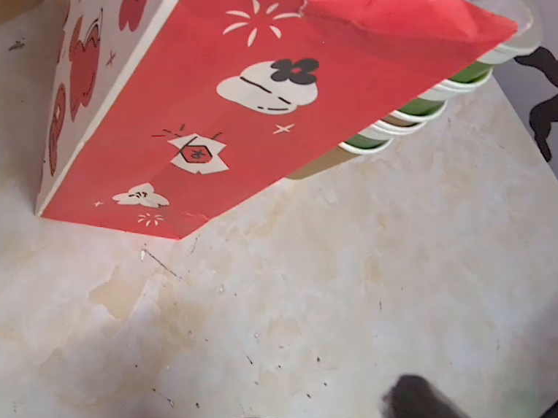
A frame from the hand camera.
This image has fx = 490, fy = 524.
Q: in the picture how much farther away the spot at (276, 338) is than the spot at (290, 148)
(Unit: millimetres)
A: about 153 mm
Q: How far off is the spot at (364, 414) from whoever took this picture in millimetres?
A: about 420 mm
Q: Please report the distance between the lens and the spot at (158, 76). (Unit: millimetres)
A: about 176 mm
